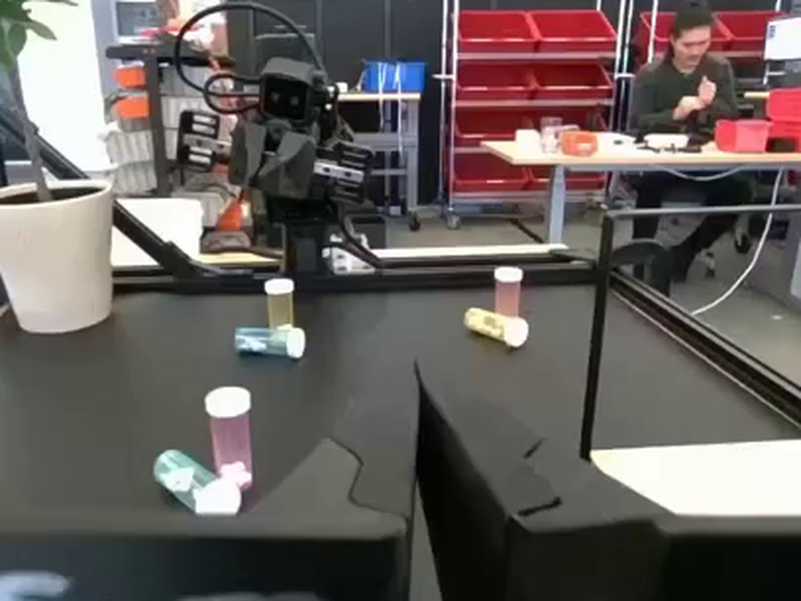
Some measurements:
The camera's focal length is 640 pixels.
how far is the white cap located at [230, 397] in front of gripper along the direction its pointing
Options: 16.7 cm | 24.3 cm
24.3 cm

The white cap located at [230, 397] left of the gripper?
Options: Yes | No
Yes

